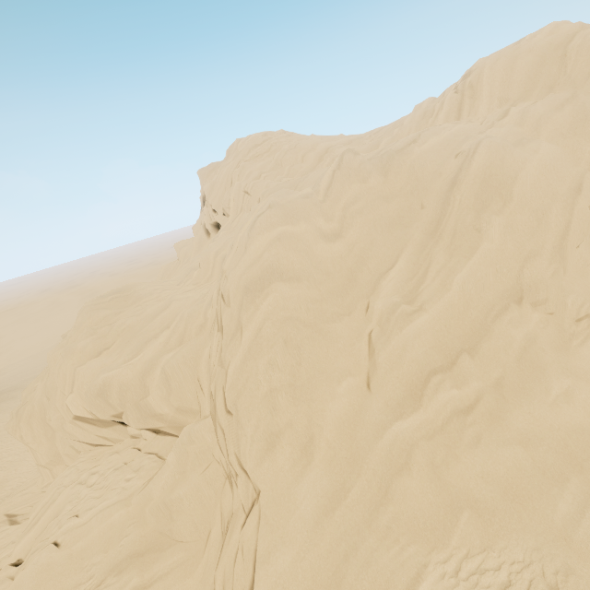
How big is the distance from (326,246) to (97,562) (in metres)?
13.3

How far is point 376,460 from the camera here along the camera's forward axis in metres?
6.59

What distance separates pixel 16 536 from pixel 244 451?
1709 centimetres

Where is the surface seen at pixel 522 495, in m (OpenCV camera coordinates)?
(4.70, 4.15, 6.11)

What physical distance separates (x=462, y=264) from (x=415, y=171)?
4.14 meters

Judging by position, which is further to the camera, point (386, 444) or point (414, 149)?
point (414, 149)

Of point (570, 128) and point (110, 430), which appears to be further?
point (110, 430)

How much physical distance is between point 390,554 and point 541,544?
279 cm

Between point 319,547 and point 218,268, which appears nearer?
point 319,547

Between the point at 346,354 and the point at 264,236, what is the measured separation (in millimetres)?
4066

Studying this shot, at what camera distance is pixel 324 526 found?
20.6 ft

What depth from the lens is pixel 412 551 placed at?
5852 mm

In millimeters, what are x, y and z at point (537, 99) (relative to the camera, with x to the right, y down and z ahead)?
(9740, -7855, 11828)

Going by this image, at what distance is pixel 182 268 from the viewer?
21.9 metres

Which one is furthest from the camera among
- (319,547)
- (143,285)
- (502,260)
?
(143,285)

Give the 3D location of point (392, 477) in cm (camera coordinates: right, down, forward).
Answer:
(211, 395, 640)

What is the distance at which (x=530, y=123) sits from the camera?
426 inches

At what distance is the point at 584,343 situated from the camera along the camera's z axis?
8.64 metres

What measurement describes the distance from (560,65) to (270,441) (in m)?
17.8

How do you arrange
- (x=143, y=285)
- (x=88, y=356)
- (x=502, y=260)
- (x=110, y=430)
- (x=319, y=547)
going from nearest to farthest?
(x=319, y=547)
(x=502, y=260)
(x=88, y=356)
(x=110, y=430)
(x=143, y=285)

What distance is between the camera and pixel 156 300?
15.0 metres

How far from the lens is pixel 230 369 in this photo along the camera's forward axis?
7340mm

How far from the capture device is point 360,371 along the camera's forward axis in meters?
8.12
